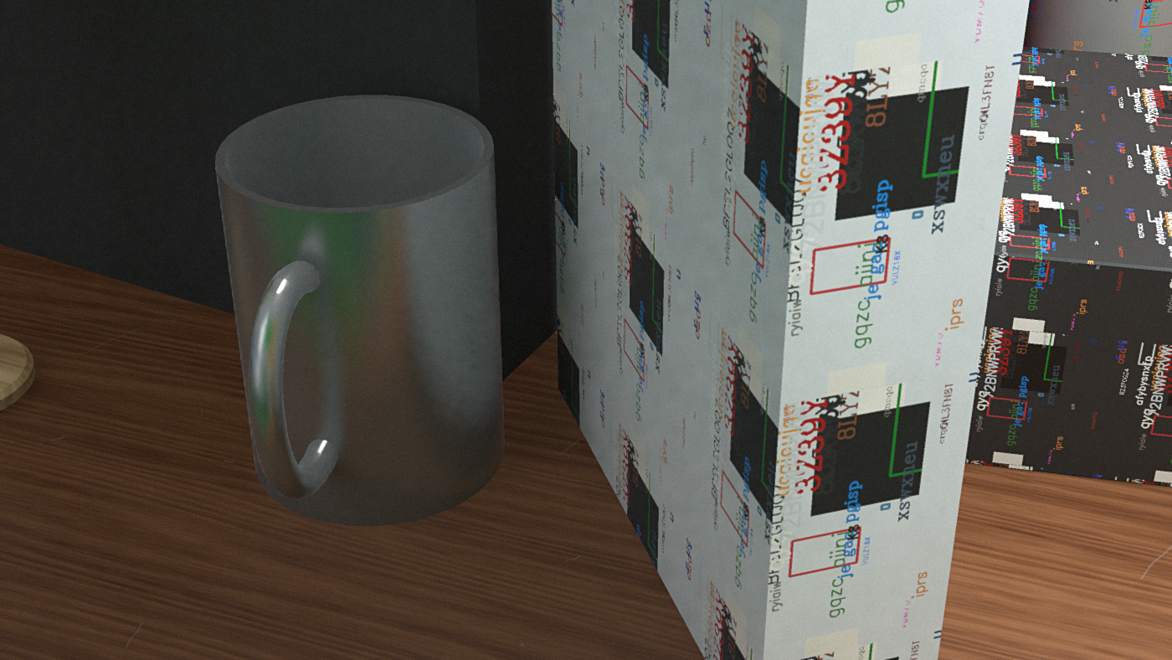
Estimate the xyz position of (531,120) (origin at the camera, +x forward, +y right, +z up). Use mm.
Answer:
(580, -19, 73)

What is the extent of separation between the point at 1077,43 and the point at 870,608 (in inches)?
15.36

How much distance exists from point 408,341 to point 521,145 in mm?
105

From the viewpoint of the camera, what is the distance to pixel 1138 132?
59.8 cm

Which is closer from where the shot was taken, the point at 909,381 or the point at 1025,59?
the point at 909,381

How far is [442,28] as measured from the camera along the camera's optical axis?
0.538 metres

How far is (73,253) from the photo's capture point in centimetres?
68.2

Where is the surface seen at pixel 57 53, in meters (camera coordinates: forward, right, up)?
(0.631, -0.201, 0.105)

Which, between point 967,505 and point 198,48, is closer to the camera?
point 967,505

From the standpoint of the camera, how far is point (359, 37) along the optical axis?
55.6 centimetres

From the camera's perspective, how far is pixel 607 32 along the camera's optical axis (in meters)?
0.476

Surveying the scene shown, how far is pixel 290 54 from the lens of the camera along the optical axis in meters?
0.575

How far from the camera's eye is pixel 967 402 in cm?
40.7

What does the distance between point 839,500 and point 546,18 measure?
232 millimetres

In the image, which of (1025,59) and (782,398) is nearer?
(782,398)

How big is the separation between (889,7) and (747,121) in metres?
0.048

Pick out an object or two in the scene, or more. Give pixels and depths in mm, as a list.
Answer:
- mug (367,304): 494 mm

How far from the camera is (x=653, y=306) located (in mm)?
475
